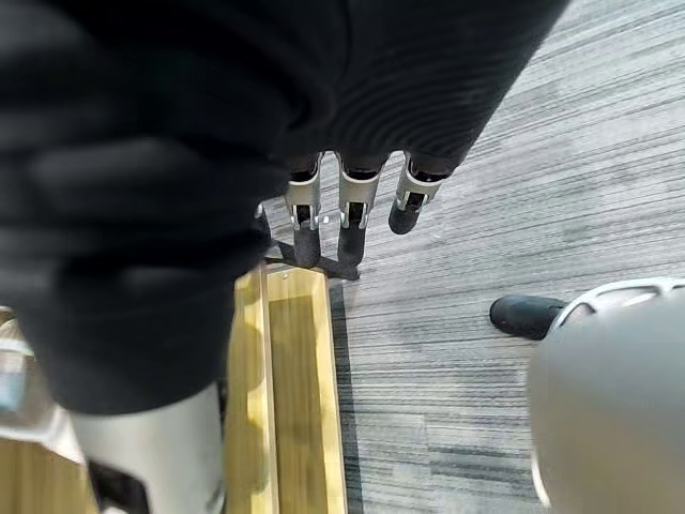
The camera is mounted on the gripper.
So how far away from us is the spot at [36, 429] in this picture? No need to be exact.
28cm

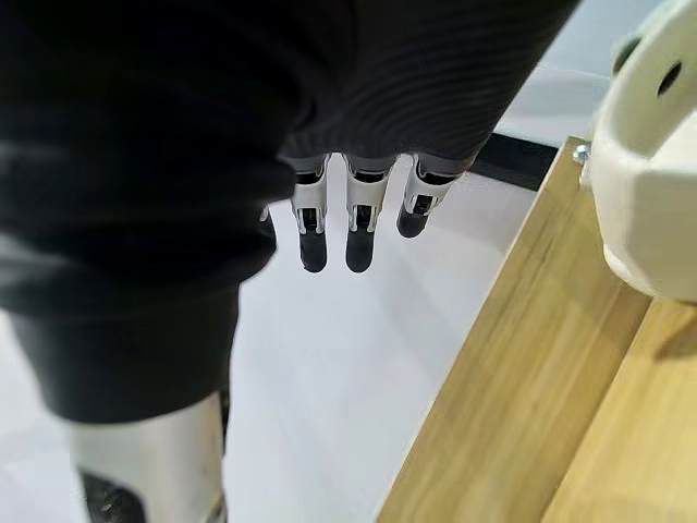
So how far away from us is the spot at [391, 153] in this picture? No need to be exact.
8cm

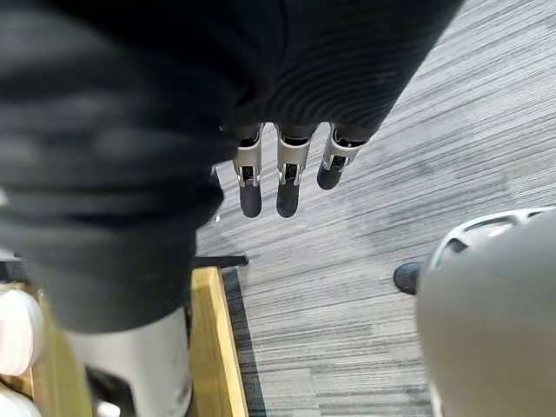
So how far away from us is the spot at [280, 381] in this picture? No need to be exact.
60cm

